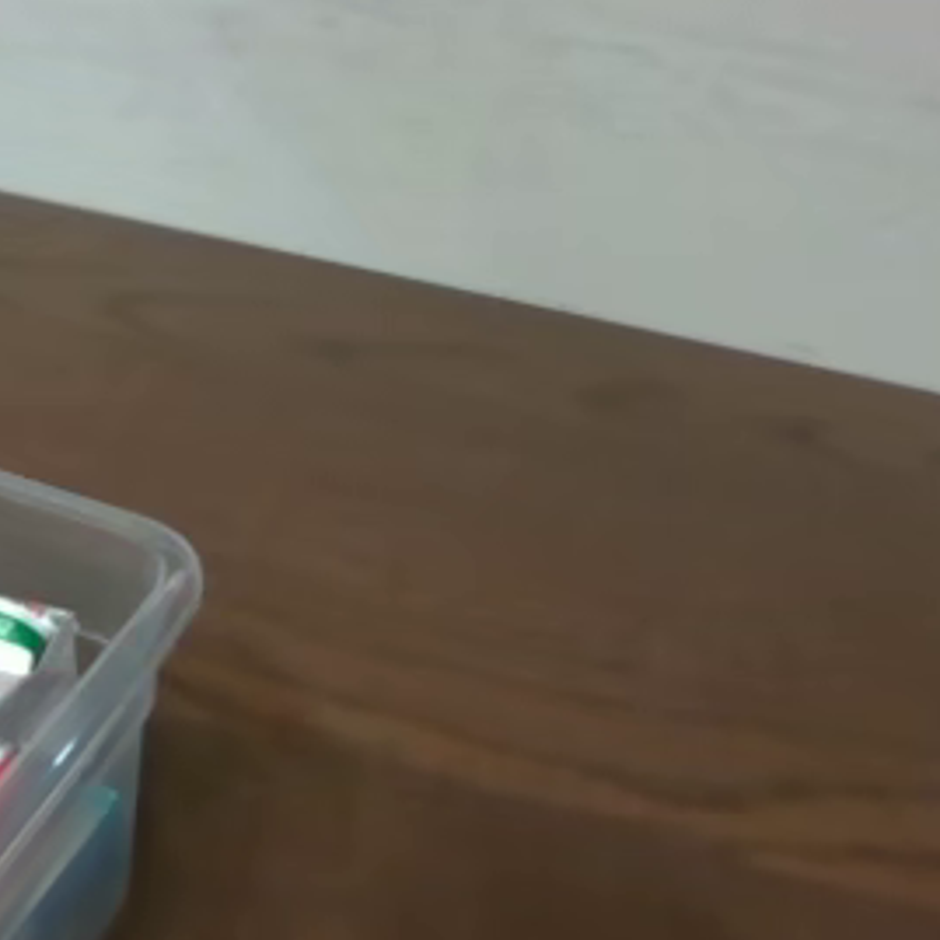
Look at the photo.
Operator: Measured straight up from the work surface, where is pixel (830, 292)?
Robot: 0.042 m
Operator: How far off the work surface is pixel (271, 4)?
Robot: 0.129 m
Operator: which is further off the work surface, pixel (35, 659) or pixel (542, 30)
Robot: pixel (542, 30)
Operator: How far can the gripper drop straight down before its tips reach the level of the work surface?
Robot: 0.170 m
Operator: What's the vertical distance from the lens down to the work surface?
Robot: 0.248 m
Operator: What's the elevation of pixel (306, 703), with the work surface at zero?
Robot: 0.000 m
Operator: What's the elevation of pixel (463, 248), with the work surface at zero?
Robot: 0.024 m
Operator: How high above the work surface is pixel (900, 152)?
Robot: 0.117 m
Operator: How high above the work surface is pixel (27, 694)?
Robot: 0.076 m
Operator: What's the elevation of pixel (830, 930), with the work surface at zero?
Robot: 0.000 m
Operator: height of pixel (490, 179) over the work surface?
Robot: 0.064 m
